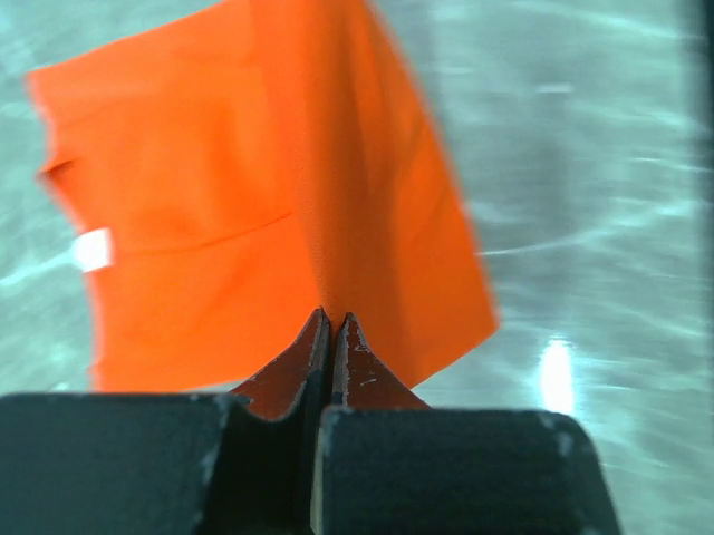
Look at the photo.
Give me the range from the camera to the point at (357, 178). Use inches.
Looks like 9.8 in.
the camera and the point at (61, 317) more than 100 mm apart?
Yep
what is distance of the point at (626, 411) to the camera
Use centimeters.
The depth is 23.5 cm.
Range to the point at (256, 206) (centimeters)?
Roughly 27.0 cm.
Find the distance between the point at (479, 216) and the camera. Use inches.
10.1 in from the camera.
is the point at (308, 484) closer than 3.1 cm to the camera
Nope
